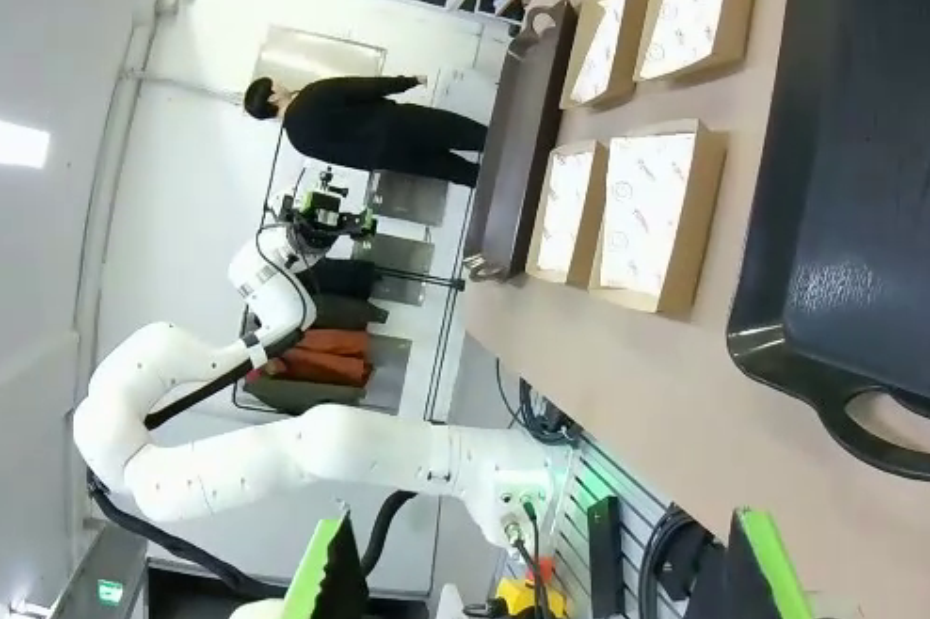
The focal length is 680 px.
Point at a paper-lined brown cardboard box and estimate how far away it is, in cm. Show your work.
Location: (565, 230)
Opposite edges: (556, 280), (583, 143)
Size in pixels = sqrt((583 - 556)**2 + (280 - 143)**2) = 140 px
True size ~ 14.5 cm
Distance = focal length * true size / size in pixels = 680 * 14.5 / 140 = 70.4 cm
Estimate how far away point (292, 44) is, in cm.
398.6
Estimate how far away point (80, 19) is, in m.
2.61
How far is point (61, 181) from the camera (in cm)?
289.0
